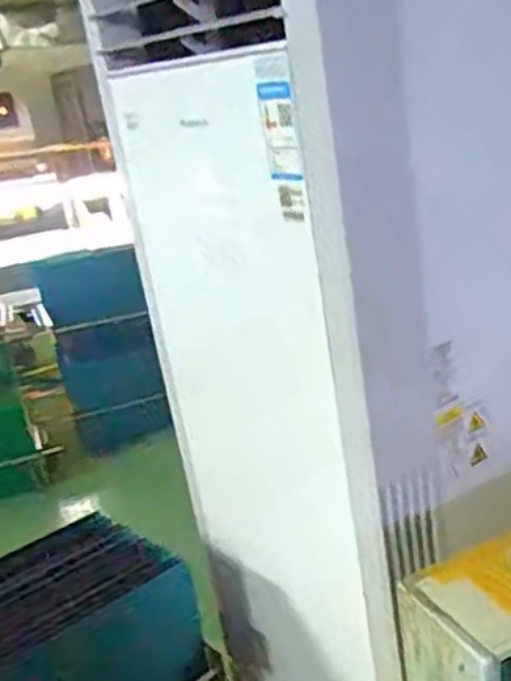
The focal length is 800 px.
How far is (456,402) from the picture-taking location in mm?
1104

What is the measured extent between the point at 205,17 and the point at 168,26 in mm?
101

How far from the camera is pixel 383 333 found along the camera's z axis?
1.07 m

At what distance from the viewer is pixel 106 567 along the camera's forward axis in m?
1.43

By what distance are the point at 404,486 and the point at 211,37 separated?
665 millimetres

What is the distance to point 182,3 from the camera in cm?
113.0

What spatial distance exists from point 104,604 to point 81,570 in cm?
7.8

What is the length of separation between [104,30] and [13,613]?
38.00 inches

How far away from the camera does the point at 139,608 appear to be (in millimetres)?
1399

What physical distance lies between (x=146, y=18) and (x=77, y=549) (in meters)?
0.89

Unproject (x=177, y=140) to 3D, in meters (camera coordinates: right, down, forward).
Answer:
(-0.108, -0.299, 1.259)

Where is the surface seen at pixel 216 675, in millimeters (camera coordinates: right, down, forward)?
(-63, 593, 1410)

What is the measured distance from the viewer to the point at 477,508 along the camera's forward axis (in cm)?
140.6

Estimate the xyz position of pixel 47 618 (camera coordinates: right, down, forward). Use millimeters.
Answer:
(-335, 466, 1380)

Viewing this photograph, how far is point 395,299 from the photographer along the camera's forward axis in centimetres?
105.9

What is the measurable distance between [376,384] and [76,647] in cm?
71.8

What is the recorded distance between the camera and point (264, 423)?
5.041 ft

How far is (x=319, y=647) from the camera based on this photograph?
5.532 feet
